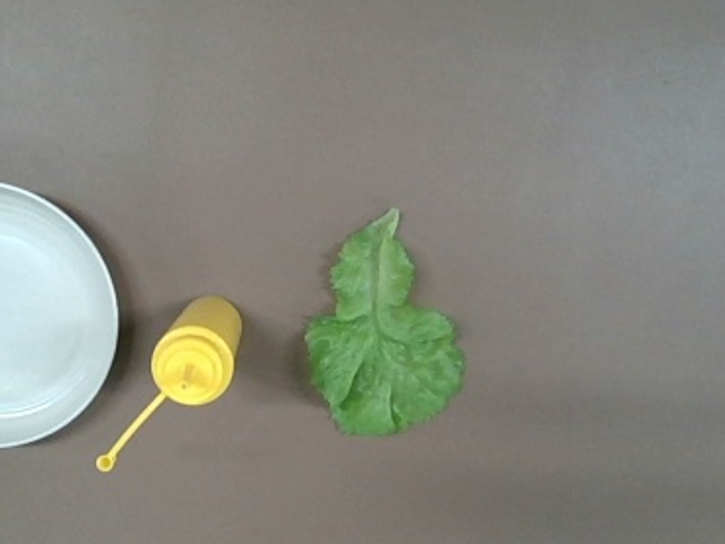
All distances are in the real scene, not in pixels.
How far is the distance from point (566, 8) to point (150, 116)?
31.4 centimetres

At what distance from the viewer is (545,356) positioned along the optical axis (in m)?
0.601

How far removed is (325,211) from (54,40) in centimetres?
23.2

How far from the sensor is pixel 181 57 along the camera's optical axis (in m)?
0.550

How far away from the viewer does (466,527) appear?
0.610 metres

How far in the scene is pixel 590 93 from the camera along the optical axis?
0.583m

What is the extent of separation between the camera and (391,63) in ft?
1.857

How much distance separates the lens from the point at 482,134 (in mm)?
578

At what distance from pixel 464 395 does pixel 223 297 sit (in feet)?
0.665

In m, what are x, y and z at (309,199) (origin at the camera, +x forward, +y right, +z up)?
(0.571, -0.040, 0.054)

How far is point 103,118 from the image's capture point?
0.549 m

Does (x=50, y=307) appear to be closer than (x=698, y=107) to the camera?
Yes

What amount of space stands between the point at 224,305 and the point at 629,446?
13.36 inches

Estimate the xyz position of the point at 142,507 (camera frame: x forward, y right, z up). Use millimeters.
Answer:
(584, -175, -188)

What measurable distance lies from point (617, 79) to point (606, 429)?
10.55 inches

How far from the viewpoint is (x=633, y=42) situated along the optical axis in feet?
1.910

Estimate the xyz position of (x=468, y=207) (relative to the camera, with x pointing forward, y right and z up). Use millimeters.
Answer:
(583, 79, 48)

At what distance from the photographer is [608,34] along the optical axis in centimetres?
58.0

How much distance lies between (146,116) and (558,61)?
12.02 inches

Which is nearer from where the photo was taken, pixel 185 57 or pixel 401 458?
pixel 185 57

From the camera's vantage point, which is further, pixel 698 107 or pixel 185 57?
pixel 698 107
